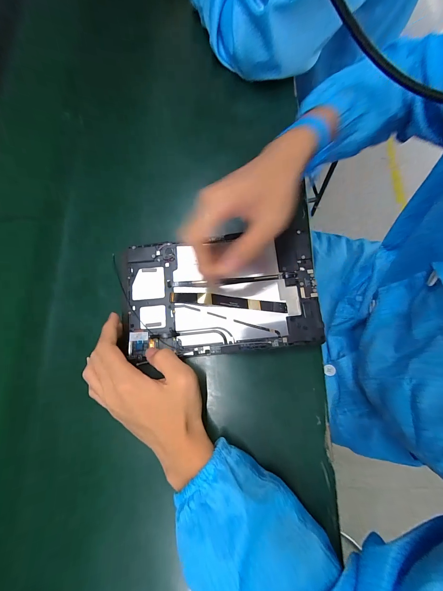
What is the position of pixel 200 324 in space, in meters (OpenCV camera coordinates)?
(-0.026, 0.036, 0.322)

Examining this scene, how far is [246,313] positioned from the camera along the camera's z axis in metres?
0.323

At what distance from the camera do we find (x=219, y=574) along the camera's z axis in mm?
203

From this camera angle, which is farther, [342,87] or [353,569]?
[342,87]

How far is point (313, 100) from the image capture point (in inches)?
11.73

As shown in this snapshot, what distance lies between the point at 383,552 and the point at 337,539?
5.8cm

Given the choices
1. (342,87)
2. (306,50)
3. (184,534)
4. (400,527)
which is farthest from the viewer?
(400,527)

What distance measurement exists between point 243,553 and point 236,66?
608mm

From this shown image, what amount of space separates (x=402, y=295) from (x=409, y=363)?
84 mm

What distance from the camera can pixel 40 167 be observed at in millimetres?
1037

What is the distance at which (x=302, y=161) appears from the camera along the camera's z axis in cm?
26.9

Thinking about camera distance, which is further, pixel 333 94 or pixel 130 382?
pixel 333 94

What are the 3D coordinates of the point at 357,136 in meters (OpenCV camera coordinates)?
(0.161, -0.187, 0.306)

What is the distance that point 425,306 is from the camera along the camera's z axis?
26.1 cm

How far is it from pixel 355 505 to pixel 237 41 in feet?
4.294

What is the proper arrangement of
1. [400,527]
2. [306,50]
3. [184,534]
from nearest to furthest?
[184,534] < [306,50] < [400,527]

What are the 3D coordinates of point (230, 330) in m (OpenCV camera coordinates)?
(0.011, 0.043, 0.319)

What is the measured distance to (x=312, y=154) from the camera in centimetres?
27.6

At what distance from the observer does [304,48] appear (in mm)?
392

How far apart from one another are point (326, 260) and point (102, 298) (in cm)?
40.4

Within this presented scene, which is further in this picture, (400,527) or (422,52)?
(400,527)

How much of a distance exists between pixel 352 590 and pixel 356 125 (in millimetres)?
450

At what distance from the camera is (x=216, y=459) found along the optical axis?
249 mm
